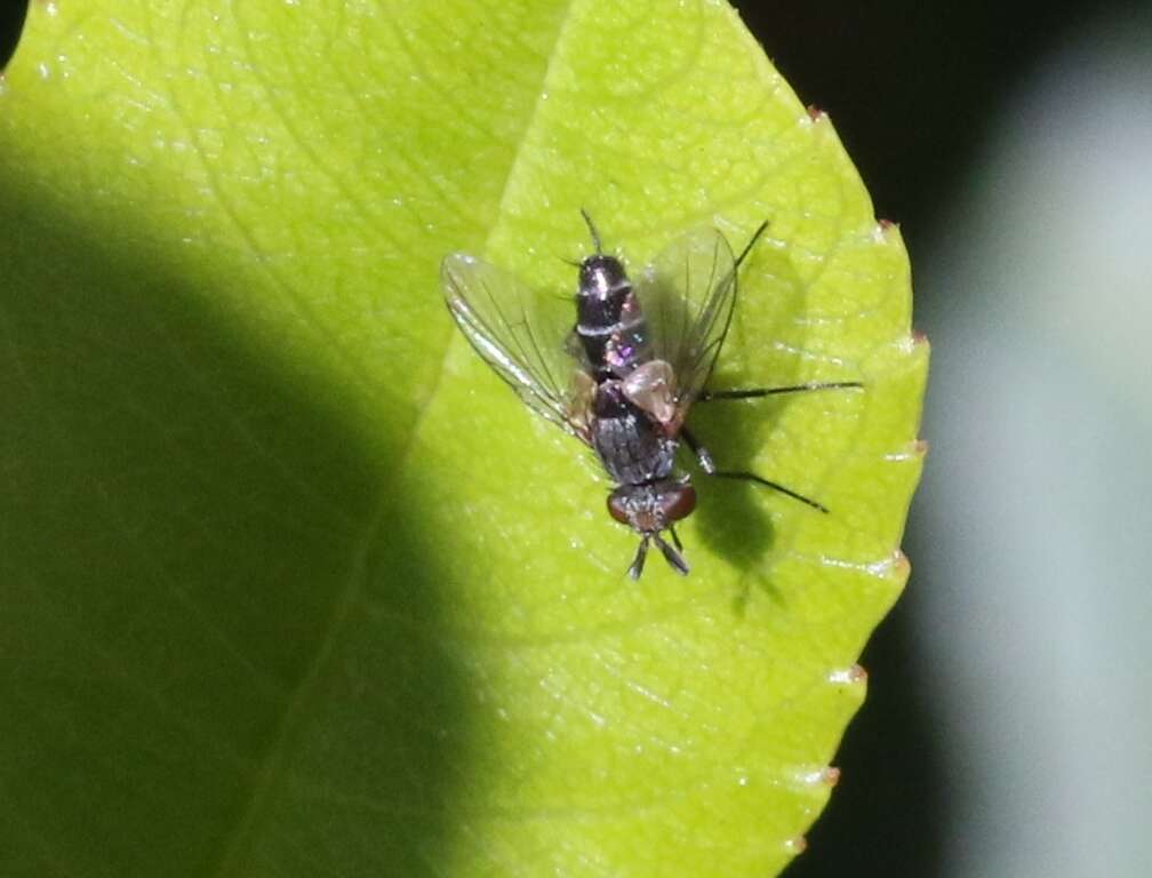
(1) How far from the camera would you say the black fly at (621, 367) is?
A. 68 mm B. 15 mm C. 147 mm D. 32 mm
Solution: A
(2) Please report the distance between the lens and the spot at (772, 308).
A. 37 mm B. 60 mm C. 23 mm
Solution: B
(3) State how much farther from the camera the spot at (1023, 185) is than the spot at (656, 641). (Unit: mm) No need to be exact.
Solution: 23 mm
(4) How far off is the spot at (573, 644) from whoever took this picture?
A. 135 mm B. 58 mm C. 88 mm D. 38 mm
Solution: B
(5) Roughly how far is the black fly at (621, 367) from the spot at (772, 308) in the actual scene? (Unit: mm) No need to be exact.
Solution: 9 mm
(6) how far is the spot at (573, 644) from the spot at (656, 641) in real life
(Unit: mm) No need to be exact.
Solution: 2 mm
